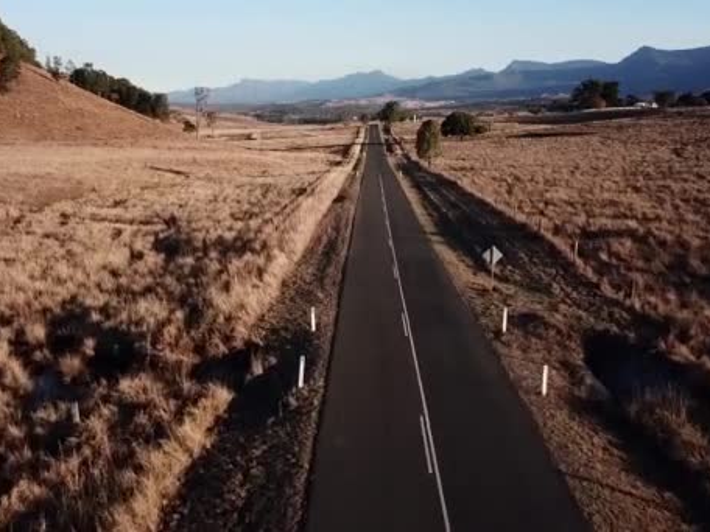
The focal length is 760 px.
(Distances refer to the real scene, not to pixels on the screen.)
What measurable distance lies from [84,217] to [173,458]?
29181 millimetres

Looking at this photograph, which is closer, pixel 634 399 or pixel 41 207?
pixel 634 399

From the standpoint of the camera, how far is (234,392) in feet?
51.1

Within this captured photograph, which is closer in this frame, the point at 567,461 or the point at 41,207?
the point at 567,461

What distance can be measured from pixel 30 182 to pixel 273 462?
42780 millimetres

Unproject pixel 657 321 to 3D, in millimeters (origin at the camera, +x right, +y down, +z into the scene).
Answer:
(7996, 1460, 20196)

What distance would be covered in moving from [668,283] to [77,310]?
18166 millimetres

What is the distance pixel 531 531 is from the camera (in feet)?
33.7

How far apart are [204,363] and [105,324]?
4.42m

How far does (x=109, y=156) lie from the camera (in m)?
73.1

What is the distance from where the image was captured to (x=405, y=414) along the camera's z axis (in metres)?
14.1

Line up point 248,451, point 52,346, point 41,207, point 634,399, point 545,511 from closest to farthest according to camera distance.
point 545,511
point 248,451
point 634,399
point 52,346
point 41,207

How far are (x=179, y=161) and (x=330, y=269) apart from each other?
177 feet

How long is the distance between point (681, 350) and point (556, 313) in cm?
436

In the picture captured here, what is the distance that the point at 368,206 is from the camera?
4586 cm

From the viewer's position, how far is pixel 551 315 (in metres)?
21.2

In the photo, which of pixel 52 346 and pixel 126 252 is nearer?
pixel 52 346

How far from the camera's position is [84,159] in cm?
6747

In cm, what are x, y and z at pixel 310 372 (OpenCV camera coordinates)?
(-96, 231, 1646)

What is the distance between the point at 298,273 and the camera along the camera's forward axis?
2693 centimetres

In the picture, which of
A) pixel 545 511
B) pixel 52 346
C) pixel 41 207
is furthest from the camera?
pixel 41 207

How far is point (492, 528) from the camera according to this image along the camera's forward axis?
406 inches

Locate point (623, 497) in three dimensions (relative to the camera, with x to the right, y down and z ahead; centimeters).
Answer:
(398, 343, 1132)
